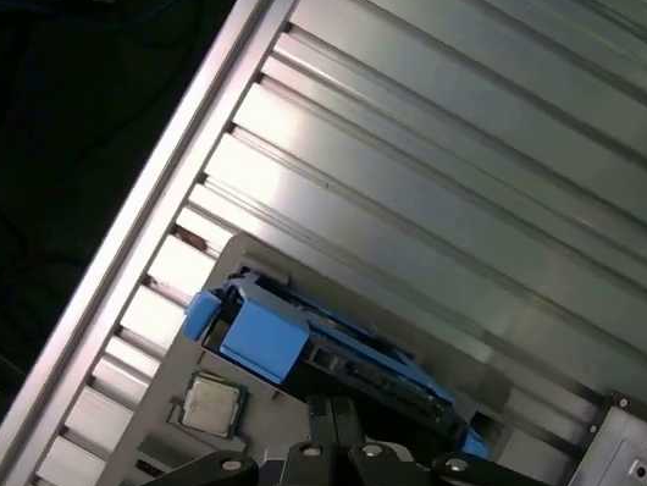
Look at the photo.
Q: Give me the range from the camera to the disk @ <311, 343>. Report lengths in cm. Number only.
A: 17.7
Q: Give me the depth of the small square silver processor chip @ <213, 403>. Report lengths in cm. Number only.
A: 31.0
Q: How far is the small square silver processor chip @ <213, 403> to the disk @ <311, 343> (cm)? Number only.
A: 16.4
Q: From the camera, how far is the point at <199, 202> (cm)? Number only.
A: 32.8
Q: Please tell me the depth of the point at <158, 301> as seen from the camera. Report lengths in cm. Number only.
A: 32.7
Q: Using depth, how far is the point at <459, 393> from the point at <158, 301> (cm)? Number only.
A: 21.0
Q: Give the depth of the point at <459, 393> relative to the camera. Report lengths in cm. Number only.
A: 32.0
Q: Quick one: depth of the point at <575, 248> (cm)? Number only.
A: 34.2
